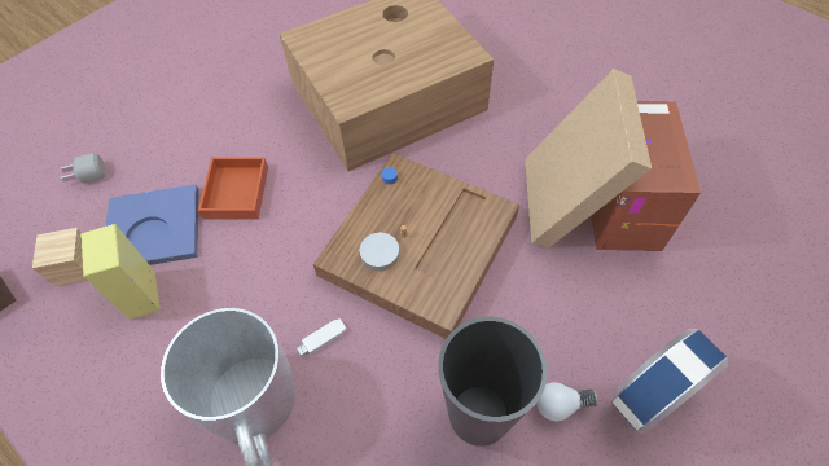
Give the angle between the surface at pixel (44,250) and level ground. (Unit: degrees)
0
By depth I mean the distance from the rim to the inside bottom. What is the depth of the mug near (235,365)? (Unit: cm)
8.5
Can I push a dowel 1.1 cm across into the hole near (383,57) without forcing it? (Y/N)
Y.
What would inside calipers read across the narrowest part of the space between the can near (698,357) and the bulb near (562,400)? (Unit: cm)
1.0
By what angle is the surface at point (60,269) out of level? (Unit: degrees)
89
